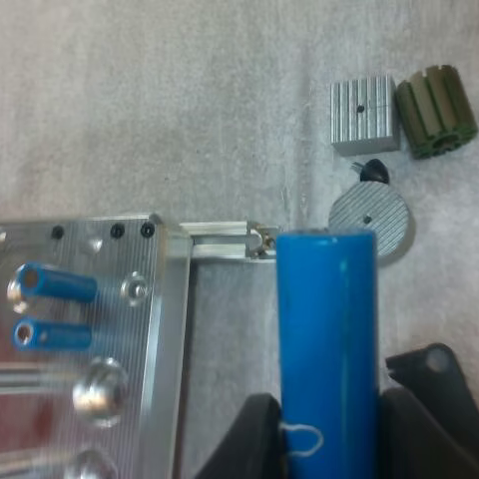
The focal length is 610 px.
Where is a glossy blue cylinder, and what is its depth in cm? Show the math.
Position in the image: (31, 333)
Edges: (12, 333), (91, 334)
Size in the image = √((91 − 12)² + (334 − 333)²) = 79 px
Physical size ≈ 4.7 cm
Distance = focal length × physical size / size in the image = 610 × 4.7 / 79 = 36.3 cm
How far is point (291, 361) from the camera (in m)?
0.085
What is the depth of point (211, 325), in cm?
41.6
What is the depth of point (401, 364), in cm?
35.8
